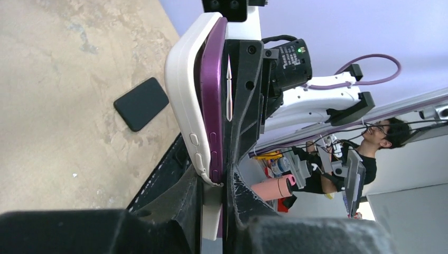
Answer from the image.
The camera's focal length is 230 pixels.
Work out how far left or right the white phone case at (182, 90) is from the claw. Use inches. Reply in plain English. 0.4 inches left.
